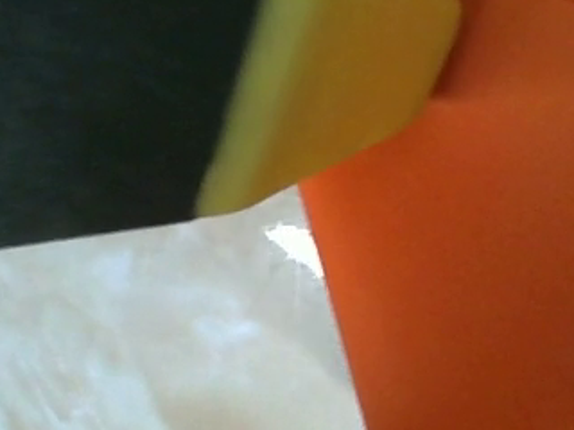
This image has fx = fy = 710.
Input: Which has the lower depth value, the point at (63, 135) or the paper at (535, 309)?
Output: The point at (63, 135).
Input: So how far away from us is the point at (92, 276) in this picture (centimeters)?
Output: 14.2 centimeters.
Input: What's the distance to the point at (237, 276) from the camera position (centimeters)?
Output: 12.1 centimeters.
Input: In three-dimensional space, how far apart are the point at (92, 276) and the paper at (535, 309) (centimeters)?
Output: 8.7 centimeters.
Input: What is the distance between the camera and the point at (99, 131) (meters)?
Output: 0.062 meters.
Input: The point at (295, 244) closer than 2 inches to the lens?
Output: Nope.
